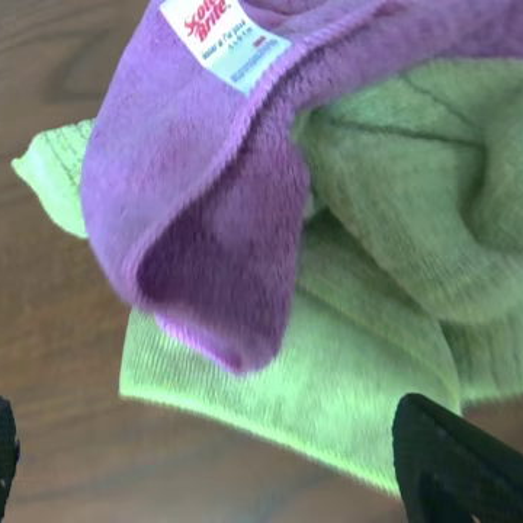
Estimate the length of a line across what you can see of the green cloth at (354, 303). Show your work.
True size ≈ 14.9 cm
Opposite edges: (301, 452), (442, 61)
Size in the image = √((442 - 301)² + (452 - 61)²) = 416 px
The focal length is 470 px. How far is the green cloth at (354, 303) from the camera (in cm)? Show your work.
Distance = focal length · true size / size in the image = 470 · 14.9 / 416 = 16.8 cm
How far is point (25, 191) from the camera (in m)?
0.255
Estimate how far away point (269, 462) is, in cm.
18.5
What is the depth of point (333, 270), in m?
0.172
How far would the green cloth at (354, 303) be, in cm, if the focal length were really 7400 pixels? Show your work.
Distance = focal length · true size / size in the image = 7400 · 14.9 / 416 = 265.0 cm
